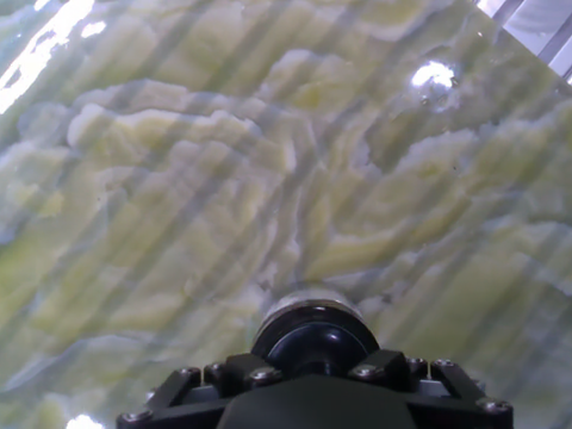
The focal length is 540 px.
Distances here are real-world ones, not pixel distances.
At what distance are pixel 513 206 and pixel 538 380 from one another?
117mm

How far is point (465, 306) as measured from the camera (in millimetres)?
351

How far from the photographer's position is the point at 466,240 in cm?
35.0

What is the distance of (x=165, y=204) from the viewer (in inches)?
13.97

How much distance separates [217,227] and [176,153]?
0.178ft

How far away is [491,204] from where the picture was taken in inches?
13.74

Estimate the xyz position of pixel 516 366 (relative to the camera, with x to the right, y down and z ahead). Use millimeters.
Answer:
(153, 101, 350)

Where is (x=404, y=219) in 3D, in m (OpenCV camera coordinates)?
(0.078, 0.004, 0.351)

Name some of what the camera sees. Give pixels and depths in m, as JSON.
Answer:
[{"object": "glossy black lid", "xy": [321, 337], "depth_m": 0.213}]

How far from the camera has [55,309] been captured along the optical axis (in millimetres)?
358

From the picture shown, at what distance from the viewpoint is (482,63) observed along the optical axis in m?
0.348

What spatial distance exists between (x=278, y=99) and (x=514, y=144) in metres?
0.159

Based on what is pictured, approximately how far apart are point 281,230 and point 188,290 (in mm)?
71

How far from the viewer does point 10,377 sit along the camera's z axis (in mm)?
359

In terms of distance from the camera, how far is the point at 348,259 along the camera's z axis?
1.156 feet
